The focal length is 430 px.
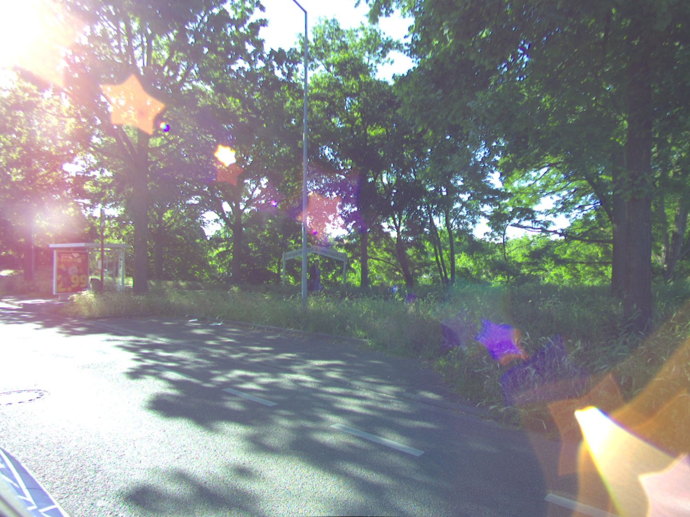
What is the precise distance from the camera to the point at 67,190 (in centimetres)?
2589

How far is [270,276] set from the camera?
27.2 m

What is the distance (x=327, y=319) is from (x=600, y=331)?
17.1ft

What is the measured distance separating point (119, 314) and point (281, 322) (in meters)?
5.61

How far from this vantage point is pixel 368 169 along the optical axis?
1487 centimetres

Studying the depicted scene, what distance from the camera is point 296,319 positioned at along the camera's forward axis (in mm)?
10357

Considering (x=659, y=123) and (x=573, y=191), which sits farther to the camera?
(x=573, y=191)

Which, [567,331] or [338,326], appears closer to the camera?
[567,331]

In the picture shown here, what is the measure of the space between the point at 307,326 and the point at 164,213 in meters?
26.6

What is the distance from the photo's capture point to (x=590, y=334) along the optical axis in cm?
553

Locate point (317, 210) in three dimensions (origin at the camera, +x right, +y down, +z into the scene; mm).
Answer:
(-1094, -1841, 17162)

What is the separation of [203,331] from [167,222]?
2791cm

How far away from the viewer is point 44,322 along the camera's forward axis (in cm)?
1229

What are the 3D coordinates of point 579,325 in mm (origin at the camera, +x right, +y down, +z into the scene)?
(3076, 857, 5573)

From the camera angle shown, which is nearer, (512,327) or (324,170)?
(512,327)

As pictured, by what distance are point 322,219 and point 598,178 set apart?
47.3 ft

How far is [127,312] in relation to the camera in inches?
512

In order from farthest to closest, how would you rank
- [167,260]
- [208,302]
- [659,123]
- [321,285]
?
[167,260] → [321,285] → [208,302] → [659,123]

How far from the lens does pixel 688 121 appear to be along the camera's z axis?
15.0 feet

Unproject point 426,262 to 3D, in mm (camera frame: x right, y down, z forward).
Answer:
(5064, 244, 26617)

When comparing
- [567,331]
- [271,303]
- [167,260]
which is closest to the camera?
[567,331]

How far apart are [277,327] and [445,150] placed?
627cm

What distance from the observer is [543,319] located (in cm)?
610
